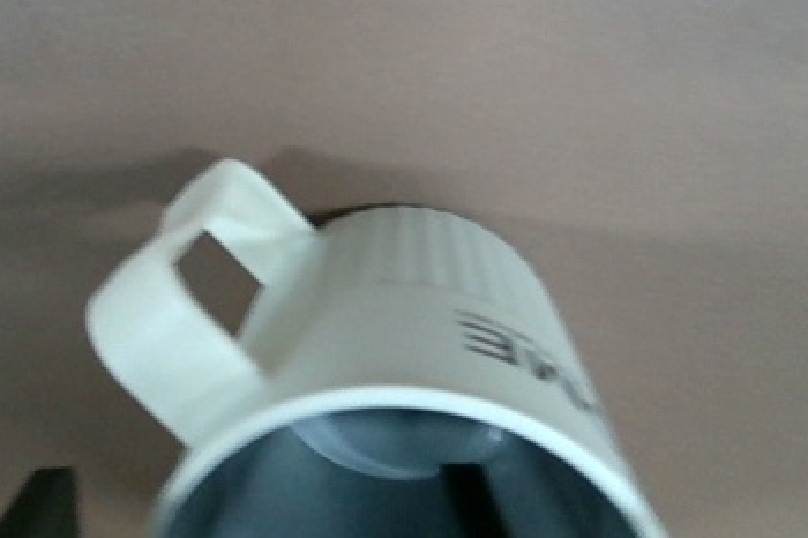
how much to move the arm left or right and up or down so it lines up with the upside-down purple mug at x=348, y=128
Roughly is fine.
not in frame
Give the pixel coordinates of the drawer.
not in the image
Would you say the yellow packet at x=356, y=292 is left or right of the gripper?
not in frame
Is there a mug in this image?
yes
